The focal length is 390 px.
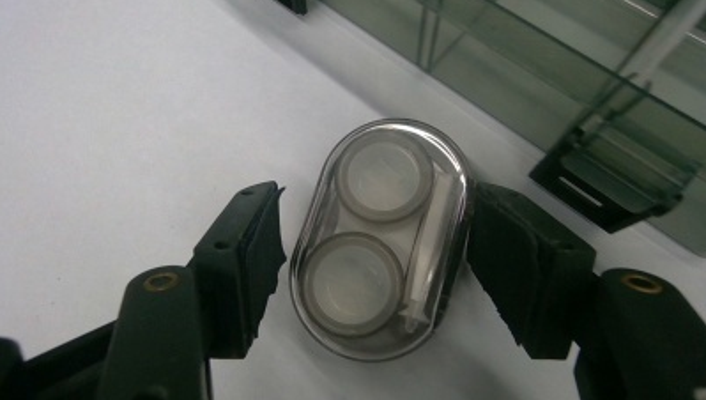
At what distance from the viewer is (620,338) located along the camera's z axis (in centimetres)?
5.8

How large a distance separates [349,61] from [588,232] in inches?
3.58

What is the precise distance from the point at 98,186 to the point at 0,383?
0.093 m

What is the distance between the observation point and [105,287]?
0.119 metres

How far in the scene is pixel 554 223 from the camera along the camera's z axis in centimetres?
7.7

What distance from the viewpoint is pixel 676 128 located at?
0.243ft

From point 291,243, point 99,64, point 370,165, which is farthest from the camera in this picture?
point 99,64

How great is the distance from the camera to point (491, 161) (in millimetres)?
118

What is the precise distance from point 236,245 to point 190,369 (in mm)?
25

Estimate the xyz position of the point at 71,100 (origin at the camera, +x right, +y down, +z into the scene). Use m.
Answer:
(-0.103, -0.037, 0.137)

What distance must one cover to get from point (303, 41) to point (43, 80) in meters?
0.099

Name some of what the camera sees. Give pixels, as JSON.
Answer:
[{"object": "clear oval case", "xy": [381, 282]}]

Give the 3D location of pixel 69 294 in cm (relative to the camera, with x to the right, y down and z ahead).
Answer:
(-9.0, 3.0, 11.9)

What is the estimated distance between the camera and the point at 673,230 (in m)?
0.103

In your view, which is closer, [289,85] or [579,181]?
[579,181]

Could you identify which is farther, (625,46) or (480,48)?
(625,46)

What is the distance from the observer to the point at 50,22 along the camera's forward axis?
14.7 centimetres

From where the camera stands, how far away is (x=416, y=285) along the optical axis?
0.311ft
